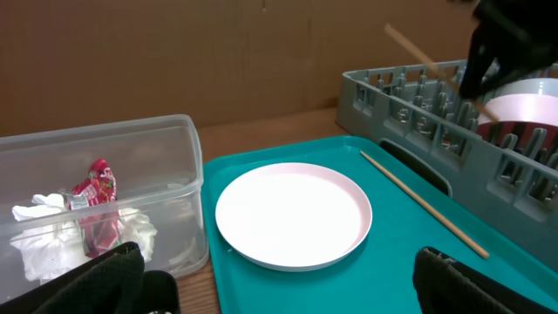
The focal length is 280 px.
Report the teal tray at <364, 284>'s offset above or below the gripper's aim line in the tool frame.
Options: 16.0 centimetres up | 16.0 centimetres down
16.0 centimetres down
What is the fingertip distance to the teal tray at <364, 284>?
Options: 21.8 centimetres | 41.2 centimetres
21.8 centimetres
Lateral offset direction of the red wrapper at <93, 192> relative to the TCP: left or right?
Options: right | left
left
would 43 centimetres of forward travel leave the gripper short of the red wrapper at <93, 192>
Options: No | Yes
No
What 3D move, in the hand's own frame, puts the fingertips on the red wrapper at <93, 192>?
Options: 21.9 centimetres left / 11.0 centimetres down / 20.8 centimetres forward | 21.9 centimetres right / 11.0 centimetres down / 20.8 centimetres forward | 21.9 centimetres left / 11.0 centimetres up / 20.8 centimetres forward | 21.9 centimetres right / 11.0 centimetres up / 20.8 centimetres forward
21.9 centimetres left / 11.0 centimetres down / 20.8 centimetres forward
